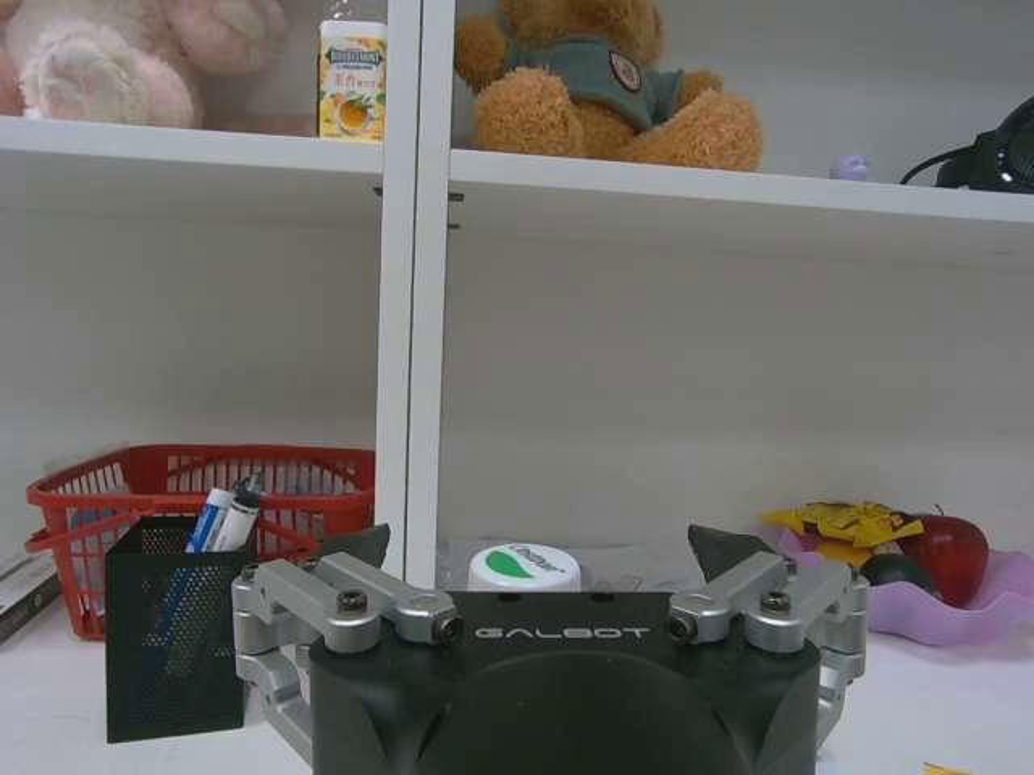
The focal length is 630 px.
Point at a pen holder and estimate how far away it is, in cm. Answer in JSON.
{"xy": [173, 685], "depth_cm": 35.6}
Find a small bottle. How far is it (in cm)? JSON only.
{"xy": [353, 28], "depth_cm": 38.5}
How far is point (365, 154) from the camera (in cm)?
36.4
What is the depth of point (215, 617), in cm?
35.8
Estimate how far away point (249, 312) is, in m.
0.593
